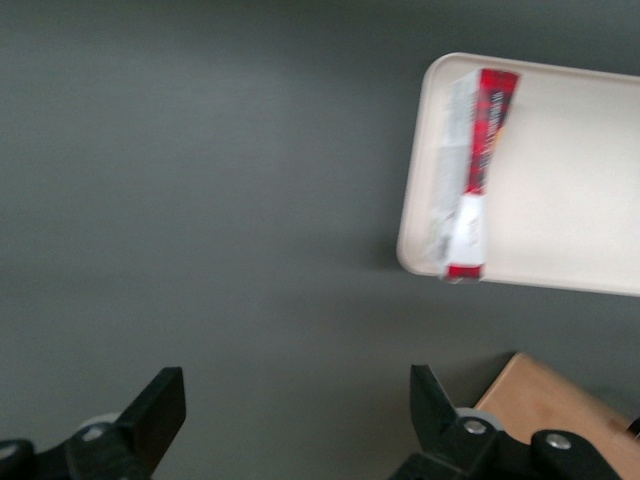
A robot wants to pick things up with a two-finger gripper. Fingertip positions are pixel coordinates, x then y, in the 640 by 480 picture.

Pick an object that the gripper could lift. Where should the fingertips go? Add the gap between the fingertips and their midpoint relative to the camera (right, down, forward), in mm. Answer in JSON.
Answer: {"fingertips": [[436, 181], [494, 180]], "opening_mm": 69, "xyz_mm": [165, -74, 447]}

